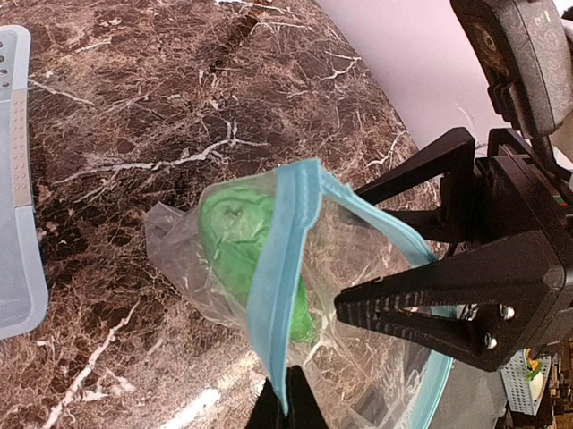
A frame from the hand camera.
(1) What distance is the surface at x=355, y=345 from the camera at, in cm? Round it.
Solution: 33 cm.
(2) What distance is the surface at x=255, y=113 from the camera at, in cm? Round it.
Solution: 35 cm.
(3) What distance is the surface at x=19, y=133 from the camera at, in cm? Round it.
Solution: 13 cm.
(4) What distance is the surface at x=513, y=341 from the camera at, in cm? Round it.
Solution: 8 cm.
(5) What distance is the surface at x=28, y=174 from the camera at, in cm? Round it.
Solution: 13 cm.
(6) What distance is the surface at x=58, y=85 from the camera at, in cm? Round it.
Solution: 22 cm.
